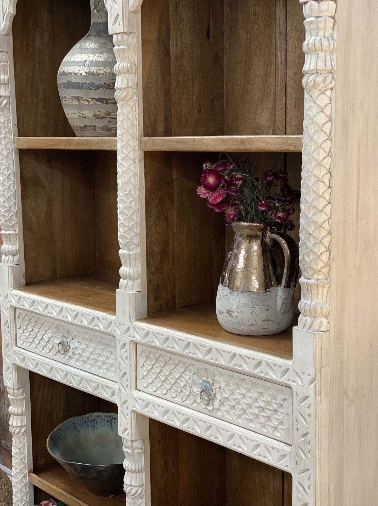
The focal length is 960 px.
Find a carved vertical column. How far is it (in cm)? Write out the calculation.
Position in the image: (127, 162)
Edge pixels: (125, 35), (131, 290)
Span in the image = sqrt((131 - 125)**2 + (290 - 35)**2) = 255 px
Real span ~ 56.3 cm
Distance from the camera = focal length * real span / span in the image = 960 * 56.3 / 255 = 212.0 cm
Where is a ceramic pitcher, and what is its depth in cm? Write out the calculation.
Position in the image: (258, 281)
Edge pixels: (251, 335), (265, 223)
Span in the image = sqrt((265 - 251)**2 + (335 - 223)**2) = 113 px
Real span ~ 23.2 cm
Distance from the camera = focal length * real span / span in the image = 960 * 23.2 / 113 = 197.1 cm
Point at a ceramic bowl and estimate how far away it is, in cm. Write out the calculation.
Position in the image: (90, 451)
Edge pixels: (69, 419), (119, 493)
Span in the image = sqrt((119 - 69)**2 + (493 - 419)**2) = 89 px
Real span ~ 24.6 cm
Distance from the camera = focal length * real span / span in the image = 960 * 24.6 / 89 = 265.3 cm
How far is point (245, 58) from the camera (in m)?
2.244
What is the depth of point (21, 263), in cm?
254.0
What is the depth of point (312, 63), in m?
1.753
